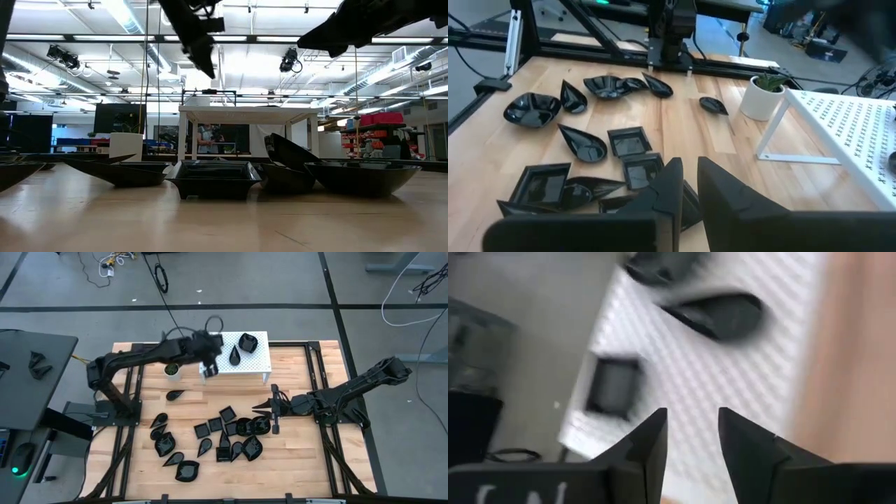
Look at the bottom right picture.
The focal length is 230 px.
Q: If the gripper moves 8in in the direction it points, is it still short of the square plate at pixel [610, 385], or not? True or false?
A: false
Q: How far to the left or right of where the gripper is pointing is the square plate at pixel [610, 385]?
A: 2.7in to the left or so.
